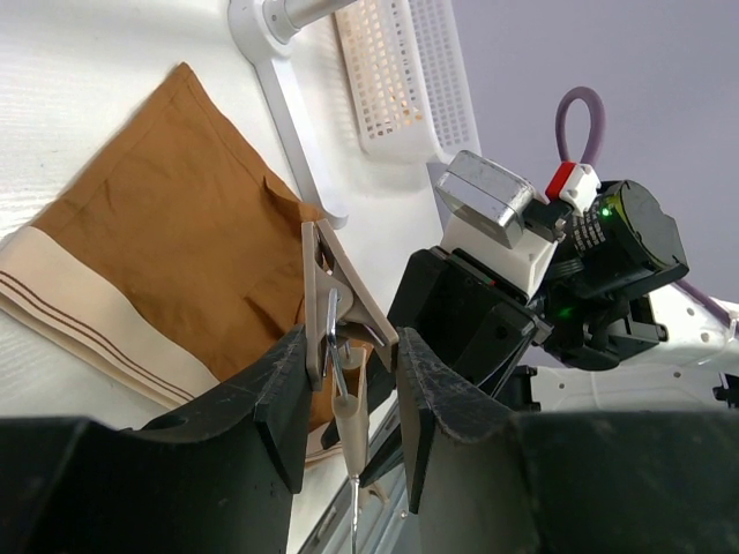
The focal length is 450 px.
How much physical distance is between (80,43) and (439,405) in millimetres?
289

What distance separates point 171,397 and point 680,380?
1.596 feet

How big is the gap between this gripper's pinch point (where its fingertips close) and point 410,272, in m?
0.110

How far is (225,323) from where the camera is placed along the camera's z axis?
0.309 m

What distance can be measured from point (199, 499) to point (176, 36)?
0.353 m

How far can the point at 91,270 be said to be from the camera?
0.769 ft

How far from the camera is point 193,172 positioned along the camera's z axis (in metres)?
0.308

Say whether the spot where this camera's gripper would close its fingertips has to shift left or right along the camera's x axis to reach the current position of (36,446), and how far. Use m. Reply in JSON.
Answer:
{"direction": "left", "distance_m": 0.019}

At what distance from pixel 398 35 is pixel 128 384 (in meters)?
0.443

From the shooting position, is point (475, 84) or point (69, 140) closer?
point (69, 140)

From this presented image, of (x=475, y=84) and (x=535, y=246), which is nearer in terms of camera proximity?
(x=535, y=246)

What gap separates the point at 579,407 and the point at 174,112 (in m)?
0.506

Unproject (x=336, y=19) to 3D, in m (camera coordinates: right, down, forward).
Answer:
(-0.044, -0.324, 0.549)

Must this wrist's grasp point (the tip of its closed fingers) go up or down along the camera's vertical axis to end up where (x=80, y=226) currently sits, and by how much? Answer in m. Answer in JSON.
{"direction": "up", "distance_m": 0.046}

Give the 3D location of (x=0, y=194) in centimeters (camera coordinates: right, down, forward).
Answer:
(-17.0, -4.1, 20.4)

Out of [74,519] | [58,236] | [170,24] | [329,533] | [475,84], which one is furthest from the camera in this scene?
[475,84]

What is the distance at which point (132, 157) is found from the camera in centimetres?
26.7

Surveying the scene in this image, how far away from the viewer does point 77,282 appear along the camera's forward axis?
22.7cm

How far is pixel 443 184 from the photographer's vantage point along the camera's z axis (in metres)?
0.211

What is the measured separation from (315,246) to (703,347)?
351 mm

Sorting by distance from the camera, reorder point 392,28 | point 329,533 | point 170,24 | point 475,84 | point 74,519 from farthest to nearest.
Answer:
point 475,84 > point 392,28 > point 329,533 > point 170,24 > point 74,519

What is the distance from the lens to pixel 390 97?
1.722 ft

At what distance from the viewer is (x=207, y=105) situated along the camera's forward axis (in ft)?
1.086

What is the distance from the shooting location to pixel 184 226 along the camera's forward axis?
0.294 metres

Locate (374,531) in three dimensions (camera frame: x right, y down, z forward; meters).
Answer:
(0.002, 0.248, 0.449)

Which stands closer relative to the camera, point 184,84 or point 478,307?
point 478,307

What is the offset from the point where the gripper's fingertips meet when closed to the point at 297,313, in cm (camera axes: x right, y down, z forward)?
(-5.7, 0.9, 22.6)
